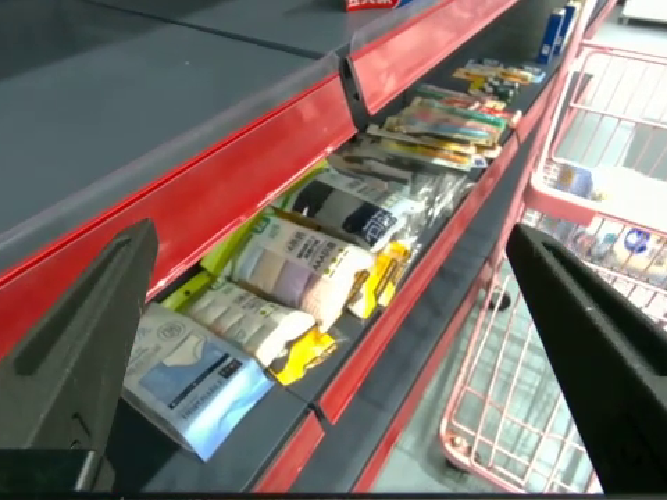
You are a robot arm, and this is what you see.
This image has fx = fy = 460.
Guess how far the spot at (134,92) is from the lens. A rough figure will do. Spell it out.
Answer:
Twenty-four centimetres.
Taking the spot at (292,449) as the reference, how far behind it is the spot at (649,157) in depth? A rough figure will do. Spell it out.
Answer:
One hundred fifty-five centimetres.
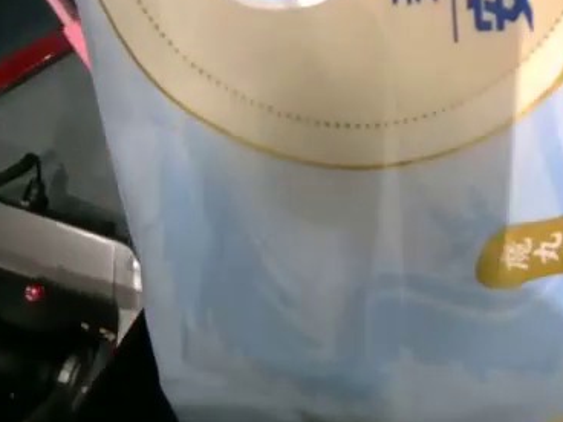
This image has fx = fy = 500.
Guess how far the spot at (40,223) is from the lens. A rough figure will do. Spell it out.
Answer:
Eighty-three centimetres.
